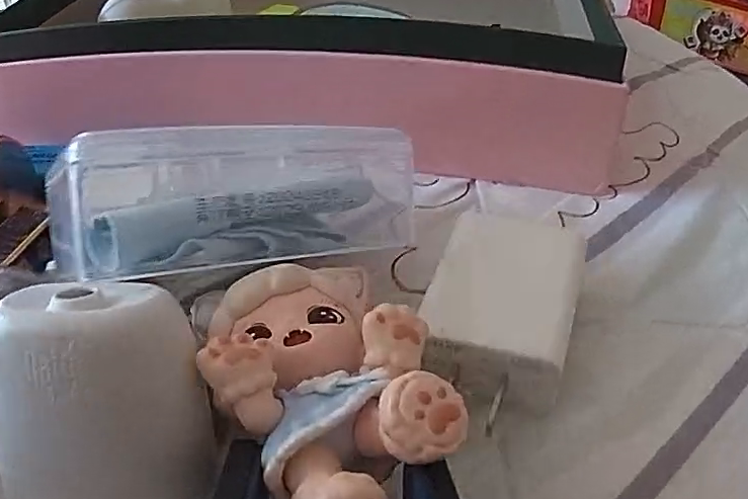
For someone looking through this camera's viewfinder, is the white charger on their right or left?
right
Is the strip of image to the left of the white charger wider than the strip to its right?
yes
